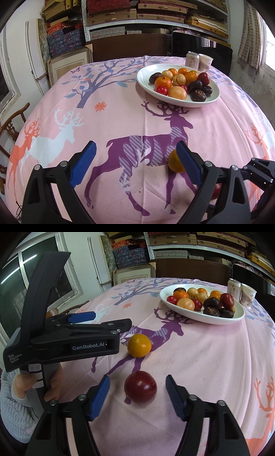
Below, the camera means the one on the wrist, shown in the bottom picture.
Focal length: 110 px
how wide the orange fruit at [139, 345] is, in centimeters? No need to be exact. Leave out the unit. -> 4
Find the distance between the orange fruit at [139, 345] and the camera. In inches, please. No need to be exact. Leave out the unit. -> 6
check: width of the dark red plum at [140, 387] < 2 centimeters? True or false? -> False
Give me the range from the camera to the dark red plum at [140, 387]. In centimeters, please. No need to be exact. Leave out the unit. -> 10
